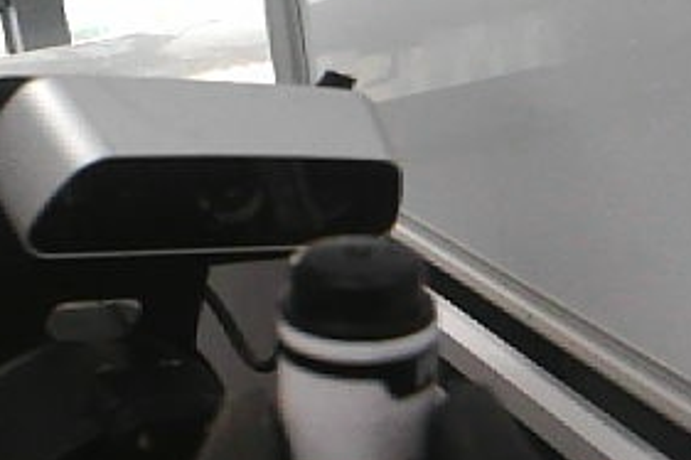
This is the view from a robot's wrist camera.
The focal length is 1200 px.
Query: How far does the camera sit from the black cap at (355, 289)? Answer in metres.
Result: Depth: 0.107 m.
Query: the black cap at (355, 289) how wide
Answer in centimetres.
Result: Somewhere near 1.3 cm.
